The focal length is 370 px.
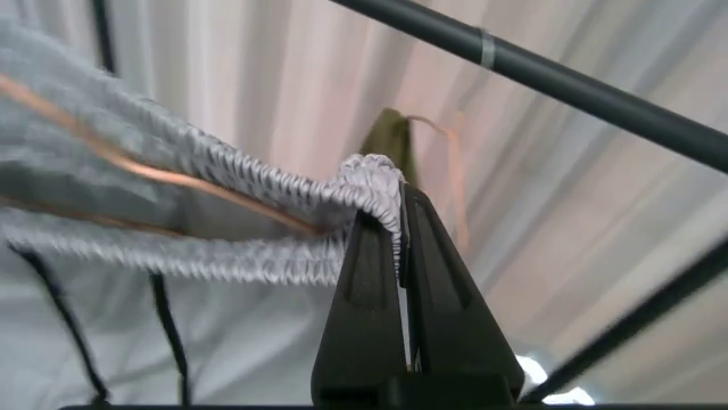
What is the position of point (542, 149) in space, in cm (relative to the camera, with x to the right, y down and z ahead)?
(50.1, -15.1, 99.5)

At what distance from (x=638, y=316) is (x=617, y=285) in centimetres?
94.5

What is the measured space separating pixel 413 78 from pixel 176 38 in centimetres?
89.6

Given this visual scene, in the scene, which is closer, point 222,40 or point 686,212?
point 686,212

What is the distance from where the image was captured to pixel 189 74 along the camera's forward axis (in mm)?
1414

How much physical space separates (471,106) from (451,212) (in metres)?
0.350

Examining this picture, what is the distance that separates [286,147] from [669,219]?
1225 millimetres

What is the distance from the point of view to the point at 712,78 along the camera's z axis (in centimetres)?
78.4

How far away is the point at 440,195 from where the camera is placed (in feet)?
3.982

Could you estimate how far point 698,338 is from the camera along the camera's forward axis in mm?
1048

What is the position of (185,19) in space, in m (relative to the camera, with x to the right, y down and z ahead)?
(-0.615, -0.659, 1.297)

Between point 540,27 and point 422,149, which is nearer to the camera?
point 540,27

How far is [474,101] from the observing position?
3.356 ft

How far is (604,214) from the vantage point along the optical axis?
40.15 inches

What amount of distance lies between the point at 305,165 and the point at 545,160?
82.5 centimetres

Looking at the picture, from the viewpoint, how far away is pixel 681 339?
3.542 feet

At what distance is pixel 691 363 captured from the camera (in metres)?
1.079

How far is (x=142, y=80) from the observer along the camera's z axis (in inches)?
55.77

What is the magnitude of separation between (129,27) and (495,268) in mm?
1554

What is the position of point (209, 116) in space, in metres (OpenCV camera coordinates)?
(-0.603, -0.357, 1.484)

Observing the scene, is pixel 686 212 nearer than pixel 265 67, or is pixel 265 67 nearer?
pixel 686 212
